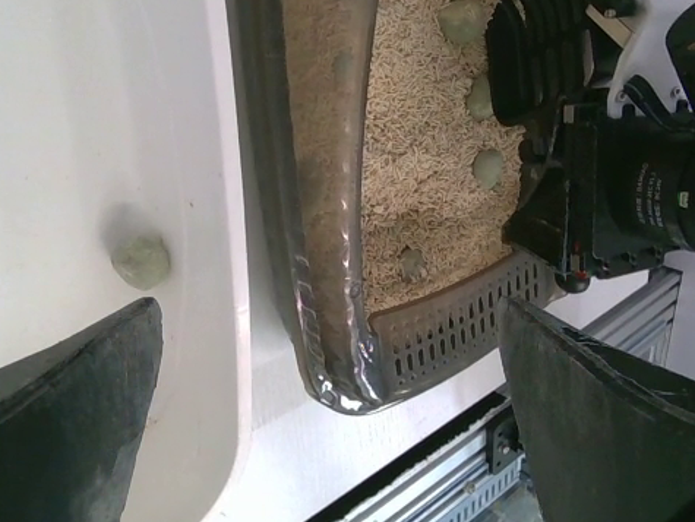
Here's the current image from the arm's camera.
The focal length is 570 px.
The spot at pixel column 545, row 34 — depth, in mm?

342 mm.

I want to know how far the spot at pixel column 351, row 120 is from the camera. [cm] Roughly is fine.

25 cm.

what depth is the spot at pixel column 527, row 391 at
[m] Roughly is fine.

0.13 m.

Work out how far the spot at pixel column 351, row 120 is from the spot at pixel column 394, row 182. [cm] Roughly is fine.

14 cm.

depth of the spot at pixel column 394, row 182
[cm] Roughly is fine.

39 cm.

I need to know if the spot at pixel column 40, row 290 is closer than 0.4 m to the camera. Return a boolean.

True

